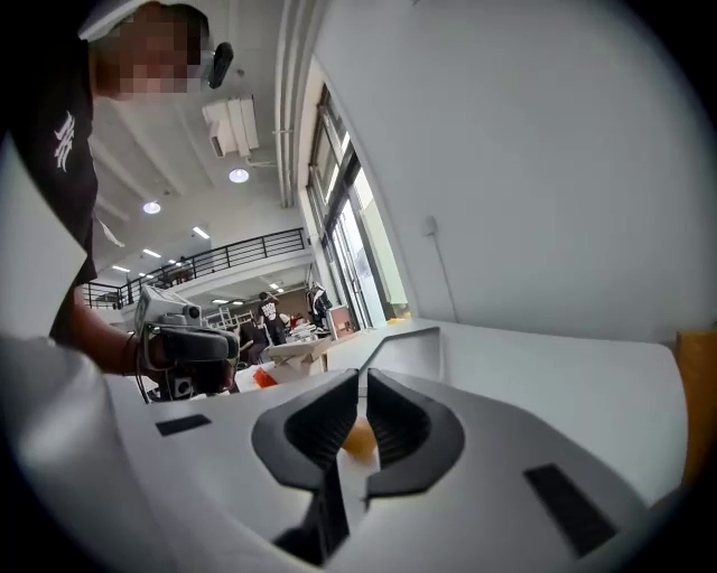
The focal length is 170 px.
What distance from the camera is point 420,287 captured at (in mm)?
1005

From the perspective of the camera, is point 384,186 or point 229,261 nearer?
point 384,186

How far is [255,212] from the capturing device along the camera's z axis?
448.1 cm

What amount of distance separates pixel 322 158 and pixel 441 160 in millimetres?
3674

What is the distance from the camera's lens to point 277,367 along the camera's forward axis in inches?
28.22

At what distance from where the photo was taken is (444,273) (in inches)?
31.58

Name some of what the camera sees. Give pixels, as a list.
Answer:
- food (360, 438)

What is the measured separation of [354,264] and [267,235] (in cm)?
344.2

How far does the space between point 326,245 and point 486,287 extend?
12.724ft

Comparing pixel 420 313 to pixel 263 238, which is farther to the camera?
pixel 263 238

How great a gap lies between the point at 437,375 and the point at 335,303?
4.099 m

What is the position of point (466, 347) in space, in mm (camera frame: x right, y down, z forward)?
(343, 204, 475)

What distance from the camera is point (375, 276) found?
2116mm

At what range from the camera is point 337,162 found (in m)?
2.075

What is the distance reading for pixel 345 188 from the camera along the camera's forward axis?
2.117 meters

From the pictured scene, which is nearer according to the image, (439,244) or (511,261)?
(511,261)

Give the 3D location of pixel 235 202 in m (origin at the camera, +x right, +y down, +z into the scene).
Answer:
(-3.890, -2.585, 4.241)

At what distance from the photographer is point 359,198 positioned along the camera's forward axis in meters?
2.114
